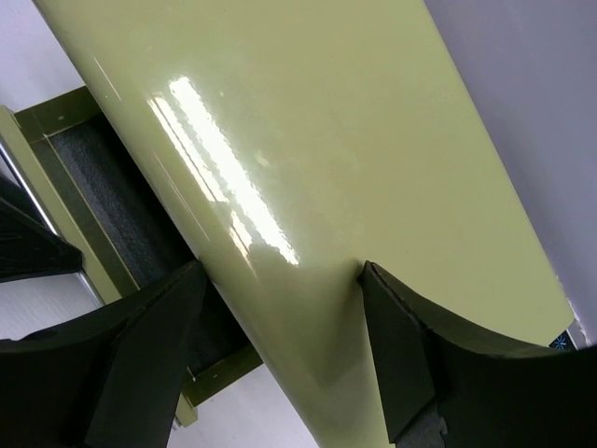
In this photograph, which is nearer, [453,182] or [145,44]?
[145,44]

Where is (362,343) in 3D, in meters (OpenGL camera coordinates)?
(0.026, -0.046, -0.148)

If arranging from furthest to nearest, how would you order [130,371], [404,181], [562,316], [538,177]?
[538,177], [562,316], [404,181], [130,371]

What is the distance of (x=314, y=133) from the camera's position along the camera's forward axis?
144 millimetres

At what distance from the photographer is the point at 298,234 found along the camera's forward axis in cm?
14.2

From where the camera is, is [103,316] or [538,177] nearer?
[103,316]

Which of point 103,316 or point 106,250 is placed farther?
point 106,250

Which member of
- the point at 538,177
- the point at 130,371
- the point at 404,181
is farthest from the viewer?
the point at 538,177

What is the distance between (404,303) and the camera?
3.91 inches

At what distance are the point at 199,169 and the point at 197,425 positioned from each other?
0.287 m

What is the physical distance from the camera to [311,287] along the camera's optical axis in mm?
143

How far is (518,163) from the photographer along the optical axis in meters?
0.430

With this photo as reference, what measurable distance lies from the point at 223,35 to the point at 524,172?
0.419 metres

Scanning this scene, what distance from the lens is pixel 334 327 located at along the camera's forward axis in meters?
0.145

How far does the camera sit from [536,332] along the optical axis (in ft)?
0.572

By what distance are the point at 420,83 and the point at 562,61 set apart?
0.271 m

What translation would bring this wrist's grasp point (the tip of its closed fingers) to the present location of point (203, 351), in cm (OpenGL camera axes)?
(-7.7, -9.0, -17.0)

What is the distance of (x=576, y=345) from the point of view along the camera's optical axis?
1.532 ft

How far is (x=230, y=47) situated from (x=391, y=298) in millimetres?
106

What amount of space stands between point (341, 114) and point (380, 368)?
9.7 cm

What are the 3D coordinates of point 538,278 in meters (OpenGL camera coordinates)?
(0.116, -0.024, -0.175)

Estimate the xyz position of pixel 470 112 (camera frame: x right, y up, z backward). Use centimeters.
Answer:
(7.8, 5.3, -16.5)

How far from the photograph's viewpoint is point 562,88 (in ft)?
1.124

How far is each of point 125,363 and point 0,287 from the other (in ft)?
0.935

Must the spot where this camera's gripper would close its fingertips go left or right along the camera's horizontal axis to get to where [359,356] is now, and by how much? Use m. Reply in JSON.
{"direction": "right", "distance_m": 0.031}

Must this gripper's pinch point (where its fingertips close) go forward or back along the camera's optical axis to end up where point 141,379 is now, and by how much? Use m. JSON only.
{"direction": "back", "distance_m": 0.058}

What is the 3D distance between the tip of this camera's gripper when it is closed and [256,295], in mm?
17
